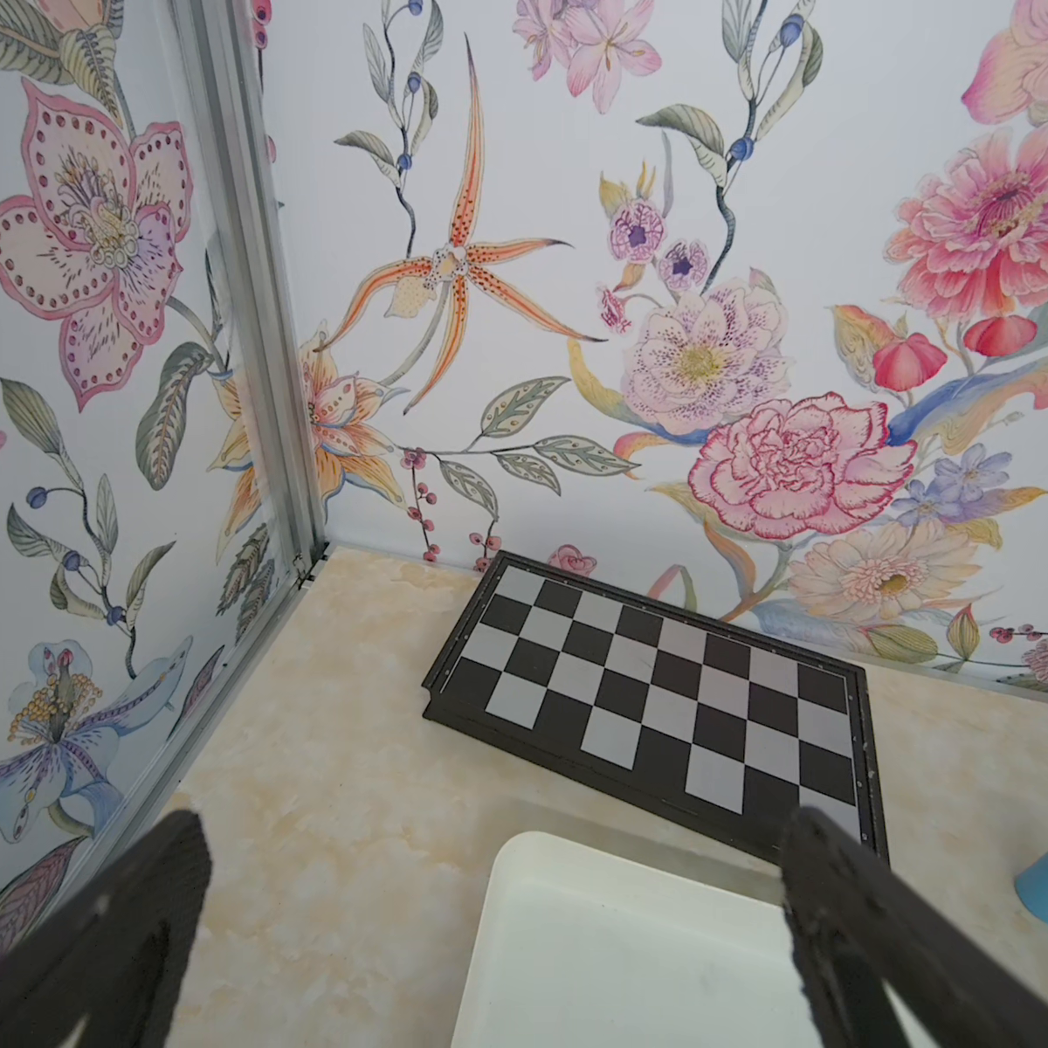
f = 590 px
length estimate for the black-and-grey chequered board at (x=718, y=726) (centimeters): 31.2
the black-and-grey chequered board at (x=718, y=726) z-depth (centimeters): 42.1
